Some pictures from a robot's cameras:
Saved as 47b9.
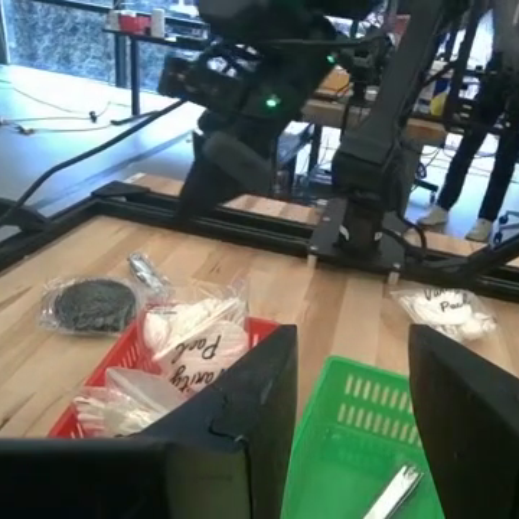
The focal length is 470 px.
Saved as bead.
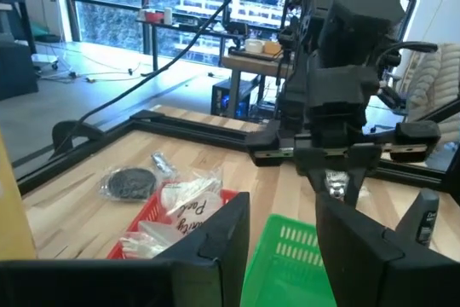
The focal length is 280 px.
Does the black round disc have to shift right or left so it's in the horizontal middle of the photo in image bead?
right
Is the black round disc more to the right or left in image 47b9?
left
